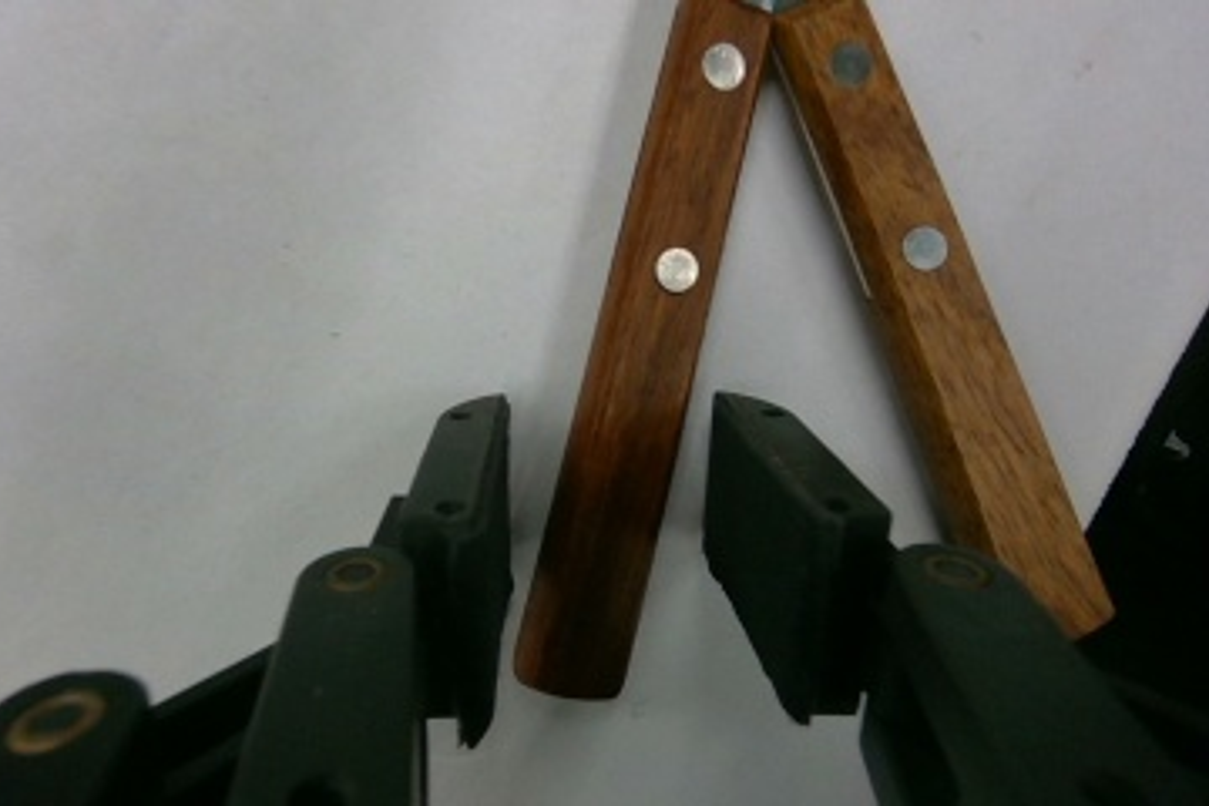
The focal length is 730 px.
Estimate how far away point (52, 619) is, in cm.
11.2
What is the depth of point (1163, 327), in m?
0.112
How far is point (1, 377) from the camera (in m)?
0.110
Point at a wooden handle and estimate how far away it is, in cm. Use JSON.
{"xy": [962, 387], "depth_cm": 10.3}
